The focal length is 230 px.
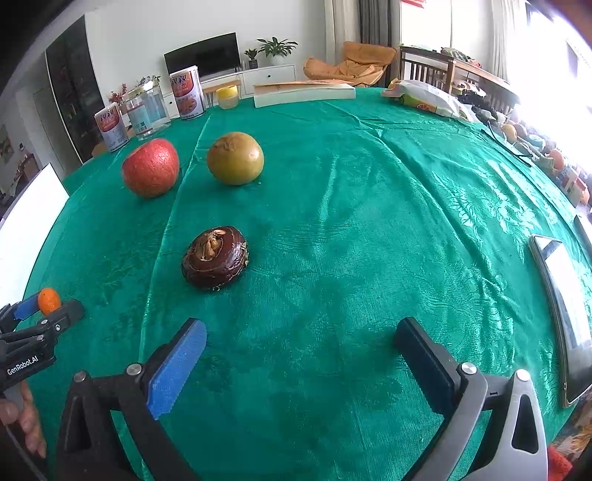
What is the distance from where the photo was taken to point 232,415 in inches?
3.53

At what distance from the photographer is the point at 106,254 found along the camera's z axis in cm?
16.3

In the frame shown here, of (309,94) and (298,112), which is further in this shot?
(309,94)

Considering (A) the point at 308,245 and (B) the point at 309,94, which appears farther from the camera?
(B) the point at 309,94

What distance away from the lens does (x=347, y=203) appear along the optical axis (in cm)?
17.6

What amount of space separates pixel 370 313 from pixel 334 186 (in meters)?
0.117

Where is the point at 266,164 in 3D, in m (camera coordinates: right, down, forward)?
(-0.034, -0.093, 0.222)

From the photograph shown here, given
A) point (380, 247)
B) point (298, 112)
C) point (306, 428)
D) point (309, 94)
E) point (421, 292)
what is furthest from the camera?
point (309, 94)

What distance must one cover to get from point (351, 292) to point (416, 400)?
0.072 metres

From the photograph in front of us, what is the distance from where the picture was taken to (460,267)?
0.132 metres

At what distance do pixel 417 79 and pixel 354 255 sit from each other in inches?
91.67

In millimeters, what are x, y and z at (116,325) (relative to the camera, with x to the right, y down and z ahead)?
(-133, 51, 120)

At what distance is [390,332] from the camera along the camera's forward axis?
0.368 ft

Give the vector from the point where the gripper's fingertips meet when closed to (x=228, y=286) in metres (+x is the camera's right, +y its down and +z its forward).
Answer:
(-0.045, -0.017, 0.007)

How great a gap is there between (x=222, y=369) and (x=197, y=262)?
62 millimetres

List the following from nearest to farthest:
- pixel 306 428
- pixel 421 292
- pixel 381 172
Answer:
pixel 306 428
pixel 421 292
pixel 381 172

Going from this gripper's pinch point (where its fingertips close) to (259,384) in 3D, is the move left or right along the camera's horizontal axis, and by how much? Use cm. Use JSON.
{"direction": "left", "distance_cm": 2.1}

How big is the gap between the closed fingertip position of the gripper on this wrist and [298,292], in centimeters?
1.5

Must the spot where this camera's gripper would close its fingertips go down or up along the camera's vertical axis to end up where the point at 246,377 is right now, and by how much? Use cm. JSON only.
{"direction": "down", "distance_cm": 2.6}

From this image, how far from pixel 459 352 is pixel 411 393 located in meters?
0.038

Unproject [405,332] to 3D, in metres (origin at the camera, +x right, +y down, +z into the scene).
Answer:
(0.051, 0.037, 0.097)

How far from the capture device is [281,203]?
0.594ft

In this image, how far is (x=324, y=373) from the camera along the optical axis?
10.2 cm

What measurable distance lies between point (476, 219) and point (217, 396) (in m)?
0.236

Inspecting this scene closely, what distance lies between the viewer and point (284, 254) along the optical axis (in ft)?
0.489

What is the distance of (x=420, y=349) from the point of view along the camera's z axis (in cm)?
8.1

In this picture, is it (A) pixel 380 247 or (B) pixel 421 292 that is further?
(A) pixel 380 247
